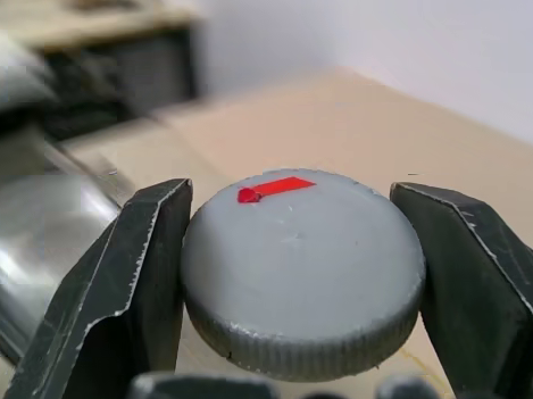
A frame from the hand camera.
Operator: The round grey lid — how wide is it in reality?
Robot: About 4.4 cm.
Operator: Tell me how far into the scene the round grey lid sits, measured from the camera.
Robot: About 7.9 cm.
